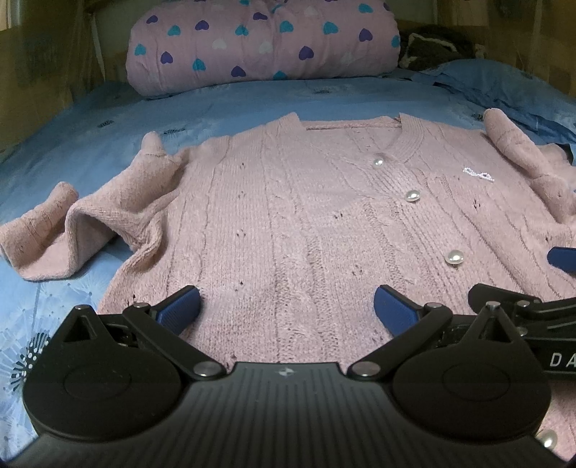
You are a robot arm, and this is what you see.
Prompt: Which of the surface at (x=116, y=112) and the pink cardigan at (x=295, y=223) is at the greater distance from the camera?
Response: The surface at (x=116, y=112) is further away.

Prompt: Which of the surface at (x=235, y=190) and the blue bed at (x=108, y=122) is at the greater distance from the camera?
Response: The blue bed at (x=108, y=122) is further away.

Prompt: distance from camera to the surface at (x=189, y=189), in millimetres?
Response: It's 238 mm away.

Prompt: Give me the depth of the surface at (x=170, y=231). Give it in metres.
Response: Looks like 0.196 m.

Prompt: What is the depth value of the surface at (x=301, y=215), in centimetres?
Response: Depth: 19.9 cm.

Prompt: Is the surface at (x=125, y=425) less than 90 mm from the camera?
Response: yes

